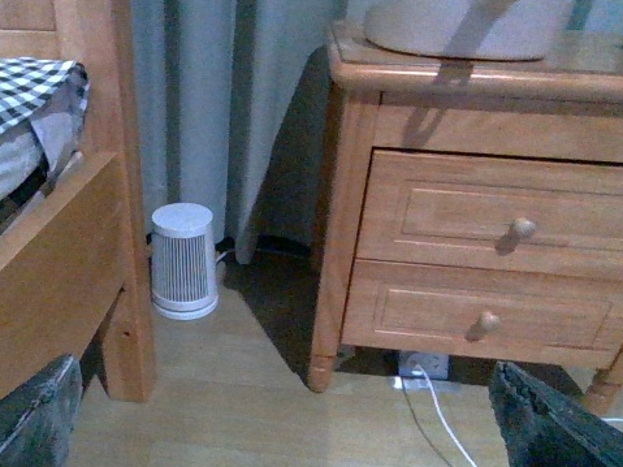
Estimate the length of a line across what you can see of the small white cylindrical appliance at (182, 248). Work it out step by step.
Real size ~ 21.4 cm
Edge pixels: (181, 203), (186, 318)
Size in the image = sqrt((186 - 181)**2 + (318 - 203)**2) = 115 px
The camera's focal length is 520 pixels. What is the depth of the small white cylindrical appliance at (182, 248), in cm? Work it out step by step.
Depth = focal length * real size / size in the image = 520 * 21.4 / 115 = 96.8 cm
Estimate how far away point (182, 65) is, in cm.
88.1
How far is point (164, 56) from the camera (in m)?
0.896
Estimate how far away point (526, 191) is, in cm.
58.3
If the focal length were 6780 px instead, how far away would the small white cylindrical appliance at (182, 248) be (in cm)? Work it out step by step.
Depth = focal length * real size / size in the image = 6780 * 21.4 / 115 = 1261.7 cm
